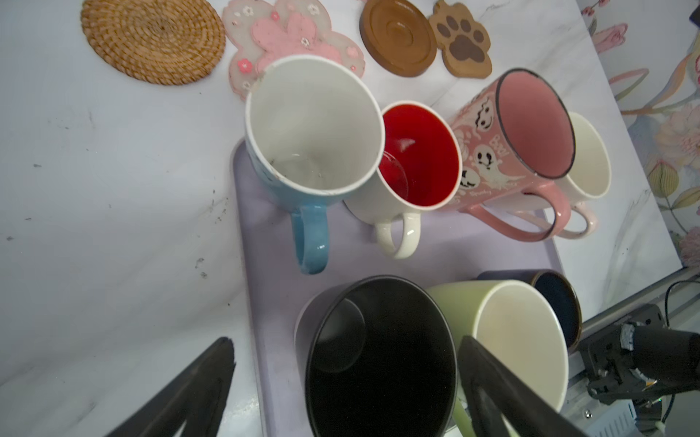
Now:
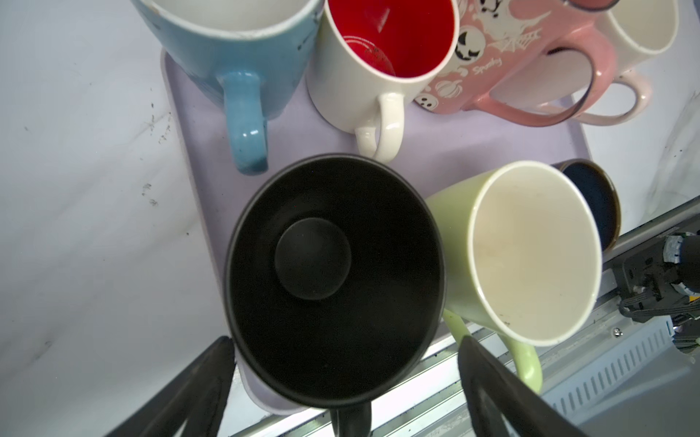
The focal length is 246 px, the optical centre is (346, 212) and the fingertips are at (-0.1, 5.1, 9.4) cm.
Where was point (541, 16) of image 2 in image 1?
[519, 176]
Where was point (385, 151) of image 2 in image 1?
[405, 251]
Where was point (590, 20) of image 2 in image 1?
[552, 181]
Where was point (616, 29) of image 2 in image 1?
[569, 181]
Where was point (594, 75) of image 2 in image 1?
[556, 217]
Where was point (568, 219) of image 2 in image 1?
[542, 326]
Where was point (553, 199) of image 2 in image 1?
[532, 310]
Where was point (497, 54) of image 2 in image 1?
[488, 188]
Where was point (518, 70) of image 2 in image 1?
[502, 196]
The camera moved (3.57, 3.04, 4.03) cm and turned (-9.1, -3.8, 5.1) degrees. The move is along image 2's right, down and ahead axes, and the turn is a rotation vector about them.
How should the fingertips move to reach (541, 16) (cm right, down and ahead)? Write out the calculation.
In image 1: (519, 176)
Lens distortion: small, but non-square pixels can throw off triangulation
Estimated depth ~ 12.7 cm
Right of the camera ~ 10.1 cm
Down from the camera ~ -9.5 cm
Offset = (right, down, depth) - fingertips = (10.1, -9.5, 12.7) - (-0.1, 5.1, 9.4) = (10.2, -14.6, 3.3) cm
Is that point where the fingertips would close? no
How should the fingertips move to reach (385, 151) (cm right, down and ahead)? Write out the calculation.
In image 1: (405, 251)
Lens distortion: small, but non-square pixels can throw off triangulation
Estimated depth ~ 15.6 cm
Right of the camera ~ 2.5 cm
Down from the camera ~ -3.6 cm
Offset = (right, down, depth) - fingertips = (2.5, -3.6, 15.6) - (-0.1, 5.1, 9.4) = (2.6, -8.7, 6.2) cm
Is that point where the fingertips would close? no
